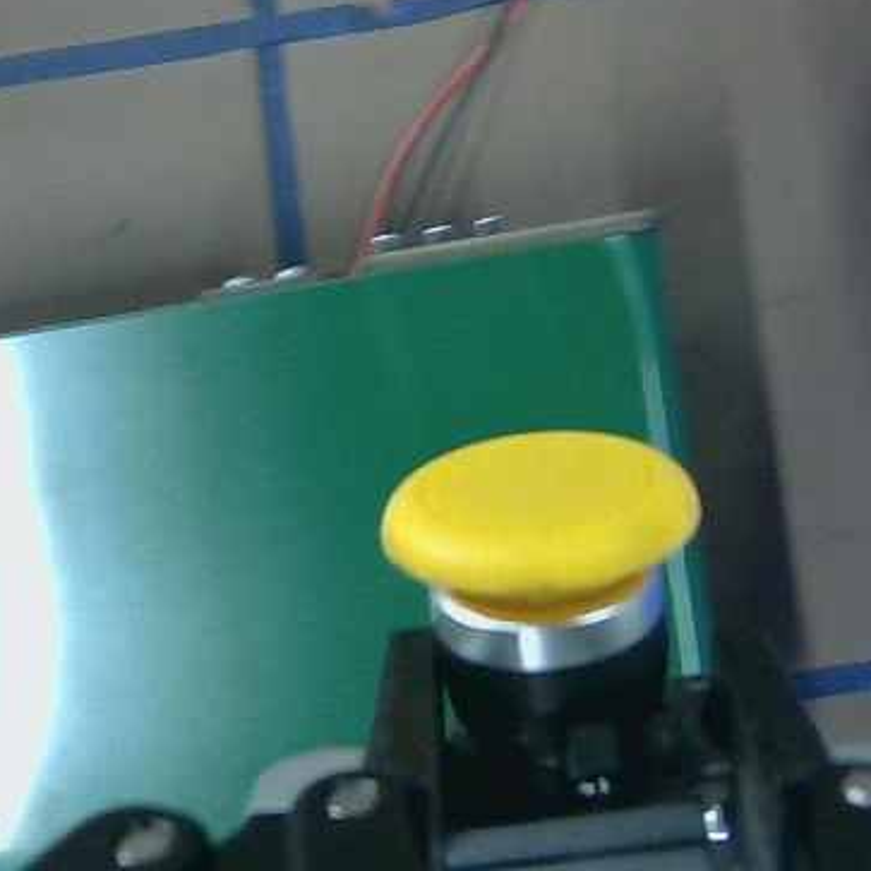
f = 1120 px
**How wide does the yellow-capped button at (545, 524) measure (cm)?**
4.1cm

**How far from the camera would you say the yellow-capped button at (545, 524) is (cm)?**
14.3cm

